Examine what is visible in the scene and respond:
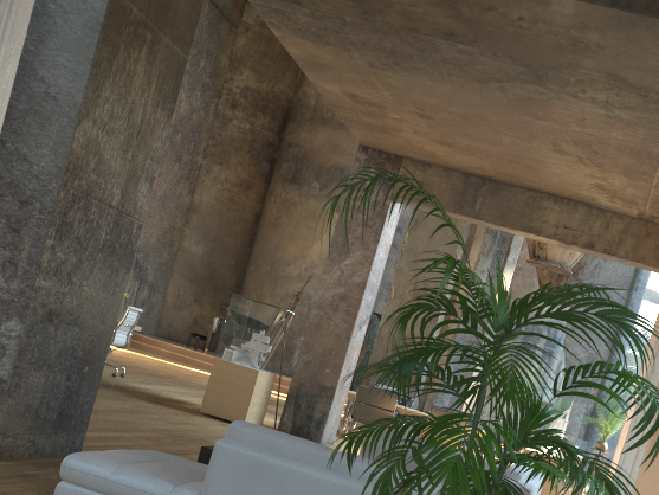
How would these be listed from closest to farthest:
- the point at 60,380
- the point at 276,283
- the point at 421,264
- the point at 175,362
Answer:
the point at 60,380, the point at 421,264, the point at 175,362, the point at 276,283

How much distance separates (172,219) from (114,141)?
71.6 feet

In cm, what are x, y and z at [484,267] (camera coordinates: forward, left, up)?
(1949, -287, -35)

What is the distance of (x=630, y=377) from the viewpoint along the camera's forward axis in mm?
3385

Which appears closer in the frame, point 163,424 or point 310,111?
point 163,424

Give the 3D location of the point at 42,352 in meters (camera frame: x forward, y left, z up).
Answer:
(6.37, 1.72, -0.63)

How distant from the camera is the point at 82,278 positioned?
665 centimetres

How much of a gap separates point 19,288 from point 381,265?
27.4 ft

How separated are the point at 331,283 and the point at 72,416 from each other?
707 centimetres

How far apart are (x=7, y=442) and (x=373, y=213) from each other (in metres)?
8.09

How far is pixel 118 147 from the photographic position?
6746 mm

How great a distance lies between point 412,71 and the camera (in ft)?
32.9

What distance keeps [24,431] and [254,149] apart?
23.9m

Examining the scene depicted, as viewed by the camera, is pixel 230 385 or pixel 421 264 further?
pixel 421 264

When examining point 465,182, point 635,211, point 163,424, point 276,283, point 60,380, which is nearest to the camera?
point 60,380

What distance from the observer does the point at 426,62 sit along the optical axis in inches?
379

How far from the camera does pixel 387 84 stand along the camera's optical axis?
1075 centimetres

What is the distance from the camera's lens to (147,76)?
6.90 meters

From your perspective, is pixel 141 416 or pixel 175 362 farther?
pixel 175 362

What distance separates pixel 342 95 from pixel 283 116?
18.9m

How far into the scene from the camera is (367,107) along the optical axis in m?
11.9

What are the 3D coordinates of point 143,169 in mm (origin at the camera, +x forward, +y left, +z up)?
(7114, 1198, 478)

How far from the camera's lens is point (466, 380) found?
425cm
